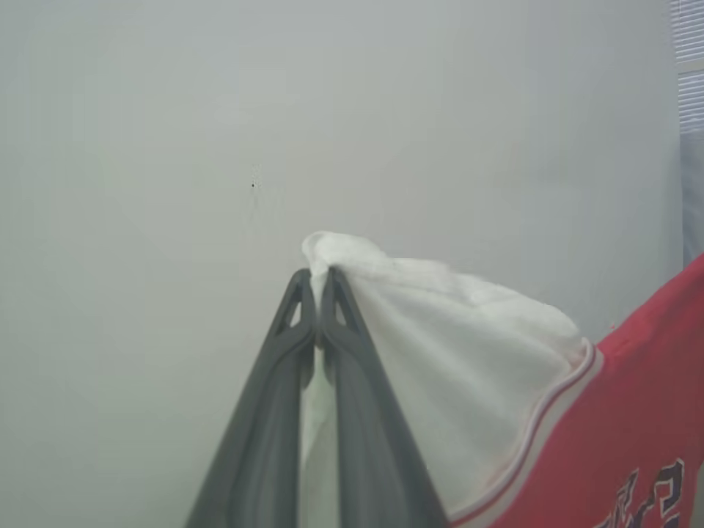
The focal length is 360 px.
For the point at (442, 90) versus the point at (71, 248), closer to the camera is the point at (71, 248).
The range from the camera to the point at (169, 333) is 49cm.
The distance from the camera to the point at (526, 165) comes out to 69cm.
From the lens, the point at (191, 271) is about 49cm away.
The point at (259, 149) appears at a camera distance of 50cm.
